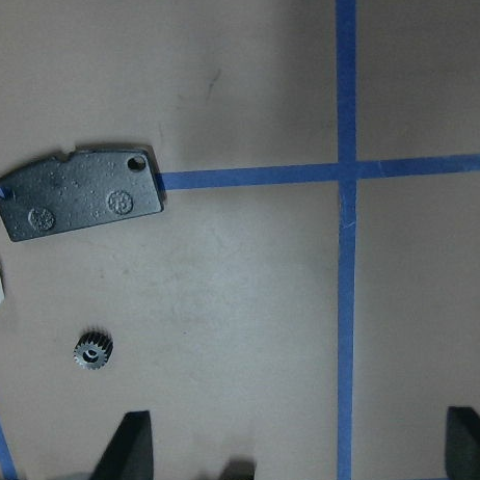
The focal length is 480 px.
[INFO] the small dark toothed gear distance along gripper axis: 142 mm
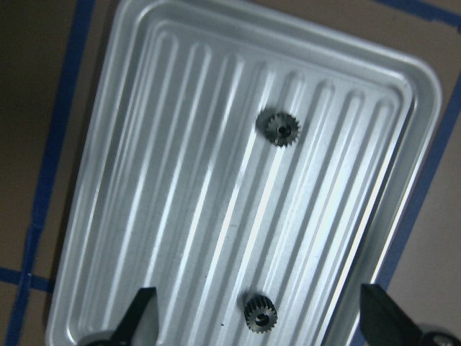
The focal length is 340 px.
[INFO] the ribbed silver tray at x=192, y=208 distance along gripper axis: 62 mm
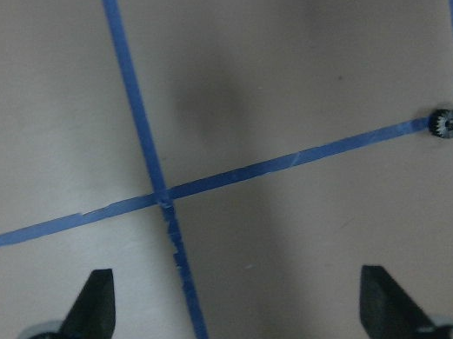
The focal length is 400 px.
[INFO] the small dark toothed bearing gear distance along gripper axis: 145 mm
